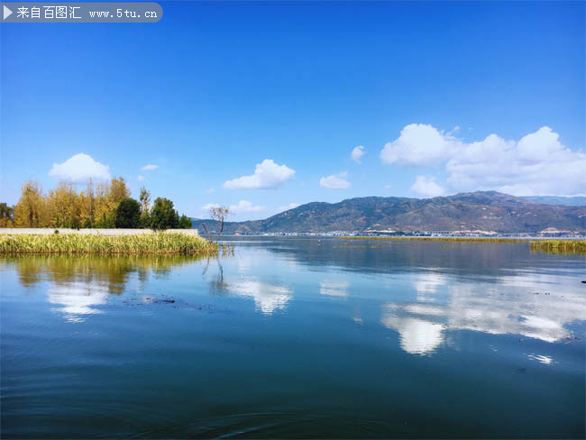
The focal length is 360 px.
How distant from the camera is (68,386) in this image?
21.9ft

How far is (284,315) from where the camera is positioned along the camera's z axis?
12617 millimetres

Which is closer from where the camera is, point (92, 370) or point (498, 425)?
point (498, 425)

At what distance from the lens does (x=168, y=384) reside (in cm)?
678

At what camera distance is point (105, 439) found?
16.6ft

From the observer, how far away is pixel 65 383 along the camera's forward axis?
678 centimetres

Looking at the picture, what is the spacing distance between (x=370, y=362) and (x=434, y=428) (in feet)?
8.69

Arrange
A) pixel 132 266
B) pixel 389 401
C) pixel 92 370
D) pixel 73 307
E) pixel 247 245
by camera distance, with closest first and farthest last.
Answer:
pixel 389 401 → pixel 92 370 → pixel 73 307 → pixel 132 266 → pixel 247 245

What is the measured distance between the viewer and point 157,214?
6312 centimetres

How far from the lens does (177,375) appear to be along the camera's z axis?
723 centimetres

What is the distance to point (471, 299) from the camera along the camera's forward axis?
1552 cm

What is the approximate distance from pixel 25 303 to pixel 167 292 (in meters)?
5.39

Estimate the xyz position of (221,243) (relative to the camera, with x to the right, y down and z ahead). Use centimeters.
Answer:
(-1507, 502, 7531)

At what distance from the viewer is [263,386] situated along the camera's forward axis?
6.78 m

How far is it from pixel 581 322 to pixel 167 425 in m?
13.2

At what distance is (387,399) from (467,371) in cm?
247

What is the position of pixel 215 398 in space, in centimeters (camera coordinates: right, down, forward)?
(-136, 311, 626)

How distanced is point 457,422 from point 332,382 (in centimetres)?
227

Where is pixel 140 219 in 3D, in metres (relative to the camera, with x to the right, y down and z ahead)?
(-27.11, -0.08, 63.53)

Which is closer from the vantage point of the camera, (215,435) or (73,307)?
(215,435)

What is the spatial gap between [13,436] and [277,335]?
612cm

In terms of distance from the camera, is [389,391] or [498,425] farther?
[389,391]

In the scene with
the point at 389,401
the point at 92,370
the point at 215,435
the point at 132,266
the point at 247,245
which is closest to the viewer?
the point at 215,435
